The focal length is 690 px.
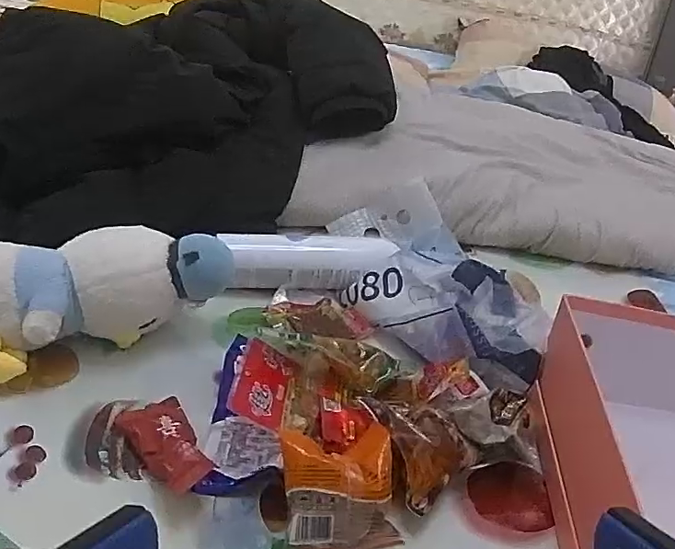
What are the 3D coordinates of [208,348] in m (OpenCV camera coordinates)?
(-0.127, 0.071, 0.668)

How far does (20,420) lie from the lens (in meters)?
0.542

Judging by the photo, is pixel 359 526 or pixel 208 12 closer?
pixel 359 526

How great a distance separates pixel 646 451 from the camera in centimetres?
62.4

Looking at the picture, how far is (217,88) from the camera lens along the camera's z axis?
85.7 centimetres

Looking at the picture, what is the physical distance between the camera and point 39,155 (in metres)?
0.766

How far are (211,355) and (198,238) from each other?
11.5 centimetres

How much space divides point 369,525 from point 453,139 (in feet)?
2.305

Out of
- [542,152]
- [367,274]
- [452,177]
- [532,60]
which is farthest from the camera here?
[532,60]

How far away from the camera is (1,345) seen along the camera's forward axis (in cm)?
55.8

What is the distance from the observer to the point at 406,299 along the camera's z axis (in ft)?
2.294

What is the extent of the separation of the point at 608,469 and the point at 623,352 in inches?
9.16

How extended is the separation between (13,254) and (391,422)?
1.186ft

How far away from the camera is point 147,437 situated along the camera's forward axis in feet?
1.764

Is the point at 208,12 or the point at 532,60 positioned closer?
the point at 208,12

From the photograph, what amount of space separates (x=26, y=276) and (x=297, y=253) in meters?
0.296

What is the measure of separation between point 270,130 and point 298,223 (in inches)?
5.50

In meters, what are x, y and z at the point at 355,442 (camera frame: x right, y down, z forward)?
(0.014, 0.131, 0.530)

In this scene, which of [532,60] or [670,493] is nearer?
[670,493]

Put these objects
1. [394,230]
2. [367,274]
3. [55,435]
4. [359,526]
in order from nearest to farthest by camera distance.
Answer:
1. [359,526]
2. [55,435]
3. [367,274]
4. [394,230]

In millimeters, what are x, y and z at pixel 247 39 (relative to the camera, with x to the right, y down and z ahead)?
(-139, -362, 1010)

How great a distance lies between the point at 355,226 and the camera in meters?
0.853

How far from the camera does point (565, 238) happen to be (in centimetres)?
92.9
